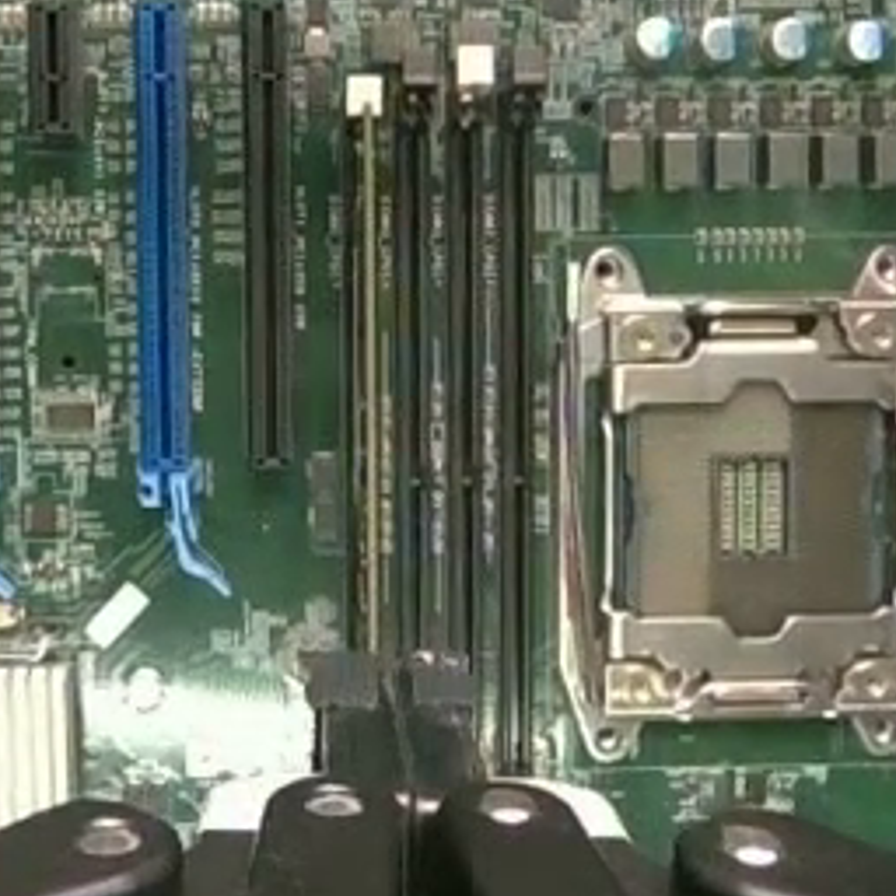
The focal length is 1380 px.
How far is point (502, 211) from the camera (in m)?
0.27
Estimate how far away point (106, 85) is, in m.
0.27
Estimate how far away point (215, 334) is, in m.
0.28
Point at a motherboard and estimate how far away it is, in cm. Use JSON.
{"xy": [365, 211], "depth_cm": 27.2}
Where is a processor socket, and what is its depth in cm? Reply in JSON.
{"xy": [747, 439], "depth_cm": 27.4}
